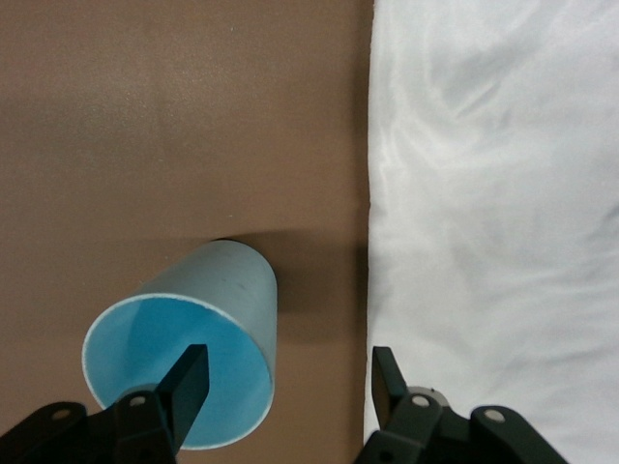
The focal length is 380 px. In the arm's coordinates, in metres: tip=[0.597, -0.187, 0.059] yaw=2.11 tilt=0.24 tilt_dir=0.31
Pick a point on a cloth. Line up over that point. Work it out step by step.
Cloth: at (502, 192)
Spot straight below the gripper: (300, 306)
Error right in the image ≈ 0.105 m
Error up in the image ≈ 0.070 m
Image right, in the arm's axes = (cos(yaw), sin(yaw)) = (cos(2.11), sin(2.11)) = (-0.513, 0.858)
Image up, in the arm's axes = (-sin(yaw), cos(yaw)) = (-0.858, -0.513)
Move = error right · image right + error up · image up = 0.105 · (-0.513, 0.858) + 0.070 · (-0.858, -0.513) = (-0.114, 0.054) m
Goal = tip + move = (0.597, -0.187) + (-0.114, 0.054) = (0.483, -0.133) m
Length of the move = √((-0.114)² + 0.054²) = 0.126 m
Already lined up (within 0.02 m)? 0.126 ≥ 0.02, so no
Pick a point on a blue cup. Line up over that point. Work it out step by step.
Blue cup: at (174, 338)
Spot straight below the gripper: (300, 306)
Error right in the image ≈ -0.063 m
Error up in the image ≈ -0.001 m
Image right, in the arm's axes = (cos(yaw), sin(yaw)) = (cos(2.11), sin(2.11)) = (-0.513, 0.858)
Image up, in the arm's axes = (-sin(yaw), cos(yaw)) = (-0.858, -0.513)
Move = error right · image right + error up · image up = -0.063 · (-0.513, 0.858) + (-0.001) · (-0.858, -0.513) = (0.033, -0.054) m
Goal = tip + move = (0.597, -0.187) + (0.033, -0.054) = (0.630, -0.241) m
Length of the move = √(0.033² + (-0.054)²) = 0.063 m
Already lined up (within 0.02 m)? 0.063 ≥ 0.02, so no
